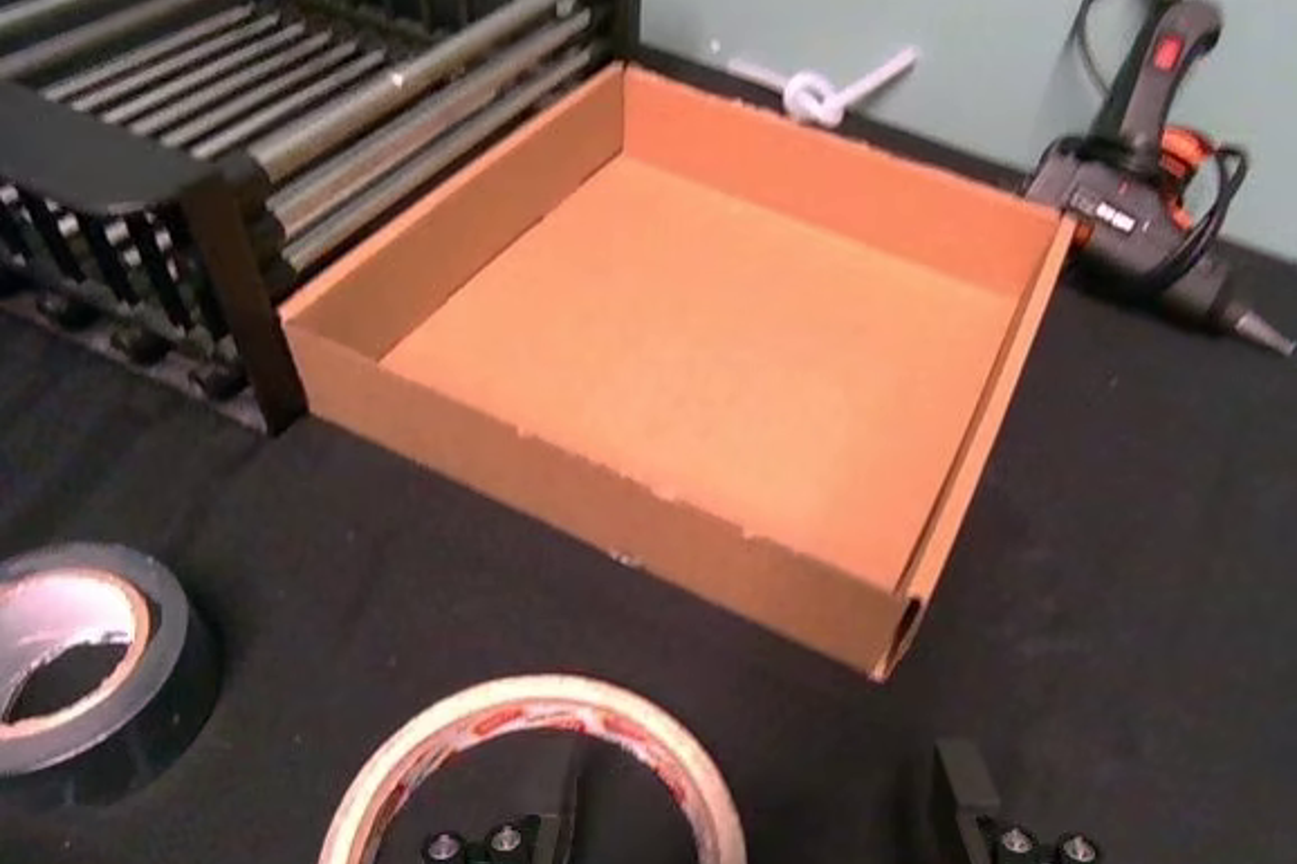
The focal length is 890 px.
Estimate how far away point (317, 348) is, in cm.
25.3
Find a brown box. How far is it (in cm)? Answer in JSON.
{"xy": [701, 331], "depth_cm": 32.5}
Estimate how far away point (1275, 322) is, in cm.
36.9
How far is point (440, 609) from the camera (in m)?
0.24
